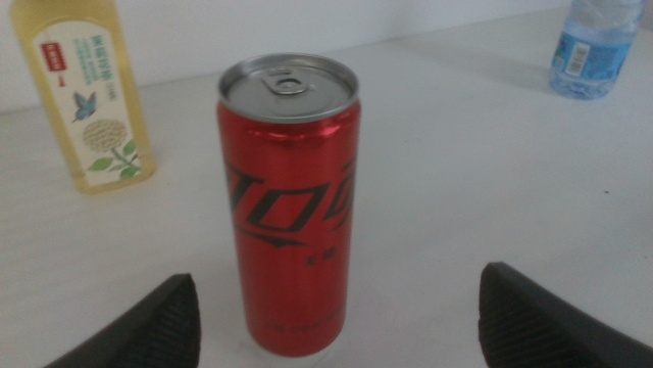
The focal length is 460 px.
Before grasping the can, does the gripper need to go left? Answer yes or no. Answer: yes
